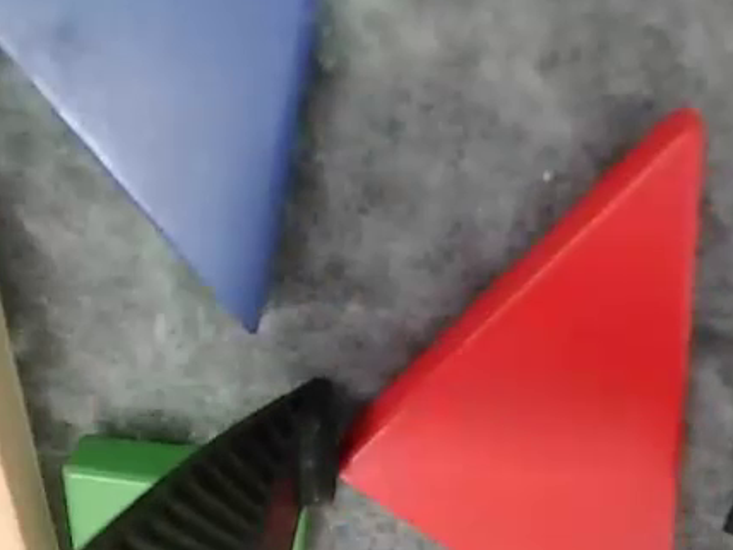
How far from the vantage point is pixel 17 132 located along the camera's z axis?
96 mm

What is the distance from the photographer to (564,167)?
94 mm

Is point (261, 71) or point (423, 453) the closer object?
point (261, 71)

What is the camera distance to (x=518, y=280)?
0.096m

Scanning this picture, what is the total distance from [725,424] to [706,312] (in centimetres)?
1.9

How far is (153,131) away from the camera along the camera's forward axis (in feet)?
0.276

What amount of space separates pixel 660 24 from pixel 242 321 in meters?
0.060

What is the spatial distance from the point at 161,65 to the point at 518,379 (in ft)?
0.188

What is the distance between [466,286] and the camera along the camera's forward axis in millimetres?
104

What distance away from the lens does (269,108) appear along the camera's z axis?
8.3cm

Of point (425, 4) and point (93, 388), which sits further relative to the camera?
point (93, 388)

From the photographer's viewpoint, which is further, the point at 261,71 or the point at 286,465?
the point at 286,465

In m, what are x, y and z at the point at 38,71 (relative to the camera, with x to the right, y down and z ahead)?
(-0.033, -0.021, 0.080)

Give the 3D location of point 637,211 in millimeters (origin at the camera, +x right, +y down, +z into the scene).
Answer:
(30, -7, 87)

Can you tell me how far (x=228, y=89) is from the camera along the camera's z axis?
0.268 feet

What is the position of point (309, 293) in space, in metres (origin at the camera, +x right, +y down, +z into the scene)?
(-0.008, 0.003, 0.105)

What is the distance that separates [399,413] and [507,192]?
0.108 feet

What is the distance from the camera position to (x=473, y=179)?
96 mm

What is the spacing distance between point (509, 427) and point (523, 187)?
1.28 inches

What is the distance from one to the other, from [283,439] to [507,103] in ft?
0.171

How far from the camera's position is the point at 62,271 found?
0.106 metres
